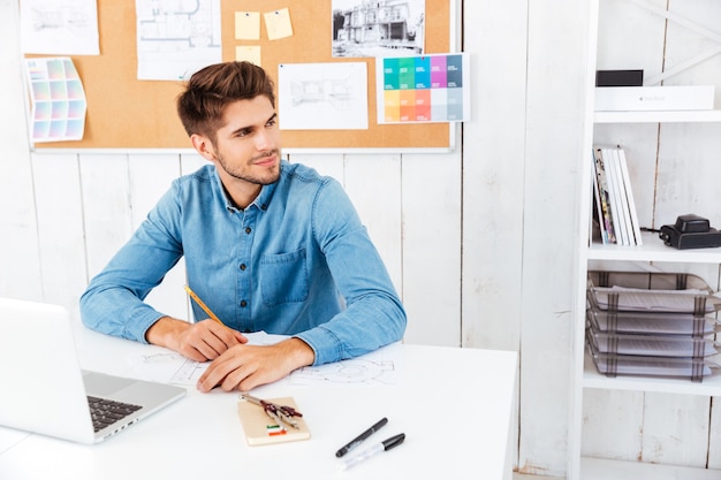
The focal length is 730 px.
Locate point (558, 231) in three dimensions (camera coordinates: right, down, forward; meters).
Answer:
(0.62, -0.03, 2.27)

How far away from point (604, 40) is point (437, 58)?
494 millimetres

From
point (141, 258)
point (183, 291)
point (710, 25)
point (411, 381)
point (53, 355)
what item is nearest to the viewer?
point (53, 355)

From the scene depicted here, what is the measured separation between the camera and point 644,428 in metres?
2.34

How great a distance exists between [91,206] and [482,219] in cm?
140

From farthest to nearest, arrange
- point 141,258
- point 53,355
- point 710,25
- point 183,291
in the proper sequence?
1. point 183,291
2. point 710,25
3. point 141,258
4. point 53,355

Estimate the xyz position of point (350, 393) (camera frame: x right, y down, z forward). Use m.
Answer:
(-0.02, 0.26, 1.23)

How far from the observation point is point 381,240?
2.43m

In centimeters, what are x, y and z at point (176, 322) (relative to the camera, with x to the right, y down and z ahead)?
(-38, 17, 150)

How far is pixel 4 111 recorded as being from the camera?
8.79ft

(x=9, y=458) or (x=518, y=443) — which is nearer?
(x=9, y=458)

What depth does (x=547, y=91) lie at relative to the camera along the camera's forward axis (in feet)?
7.24

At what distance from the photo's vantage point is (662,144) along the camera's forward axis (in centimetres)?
218

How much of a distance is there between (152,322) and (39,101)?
4.82ft

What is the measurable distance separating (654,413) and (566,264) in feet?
1.85

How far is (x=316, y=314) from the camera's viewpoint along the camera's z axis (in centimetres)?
184

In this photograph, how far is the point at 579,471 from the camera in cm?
224

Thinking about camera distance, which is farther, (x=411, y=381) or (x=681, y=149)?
(x=681, y=149)

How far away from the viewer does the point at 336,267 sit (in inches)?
64.4

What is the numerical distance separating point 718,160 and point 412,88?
3.07 ft

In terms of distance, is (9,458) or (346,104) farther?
(346,104)

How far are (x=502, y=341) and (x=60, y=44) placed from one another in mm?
1829

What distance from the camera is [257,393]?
1233 mm
